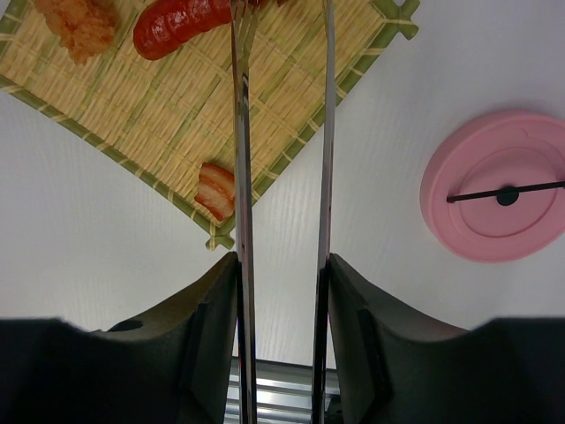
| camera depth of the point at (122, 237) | 310 mm |
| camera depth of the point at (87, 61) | 244 mm |
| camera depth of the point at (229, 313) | 119 mm |
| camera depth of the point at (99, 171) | 285 mm |
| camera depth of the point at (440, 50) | 240 mm |
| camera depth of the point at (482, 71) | 244 mm |
